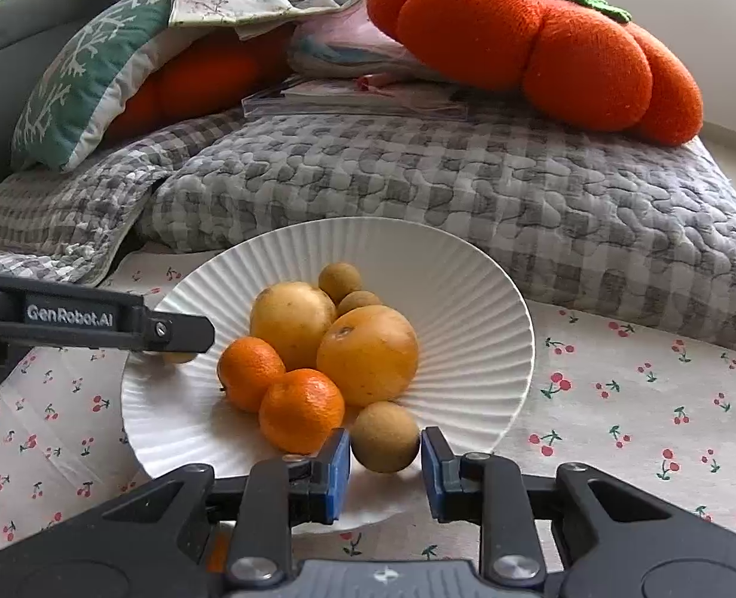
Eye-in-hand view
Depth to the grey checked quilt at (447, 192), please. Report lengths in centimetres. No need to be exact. roughly 29 cm
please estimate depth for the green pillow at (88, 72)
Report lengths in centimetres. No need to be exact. roughly 39 cm
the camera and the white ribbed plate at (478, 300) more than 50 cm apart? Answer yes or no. no
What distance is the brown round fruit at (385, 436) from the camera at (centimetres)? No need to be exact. roughly 13 cm
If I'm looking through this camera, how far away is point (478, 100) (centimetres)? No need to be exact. roughly 40 cm
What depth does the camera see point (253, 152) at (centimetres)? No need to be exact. roughly 36 cm
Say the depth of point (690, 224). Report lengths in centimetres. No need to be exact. roughly 24 cm
